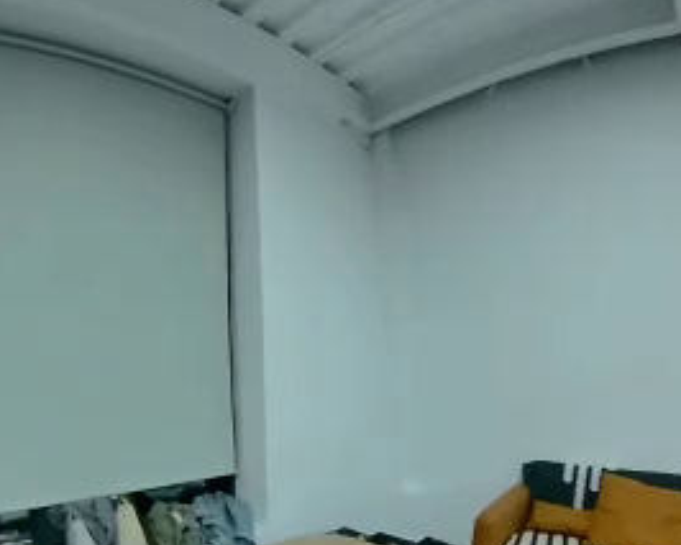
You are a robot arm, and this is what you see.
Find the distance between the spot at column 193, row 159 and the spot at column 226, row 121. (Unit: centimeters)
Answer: ~37.5 centimeters
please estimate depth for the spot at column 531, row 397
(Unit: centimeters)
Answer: ~195.4 centimeters
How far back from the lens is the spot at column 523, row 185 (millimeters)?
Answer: ~2223 millimeters
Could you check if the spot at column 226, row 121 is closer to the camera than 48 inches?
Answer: no
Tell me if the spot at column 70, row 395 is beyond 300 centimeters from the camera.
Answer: no
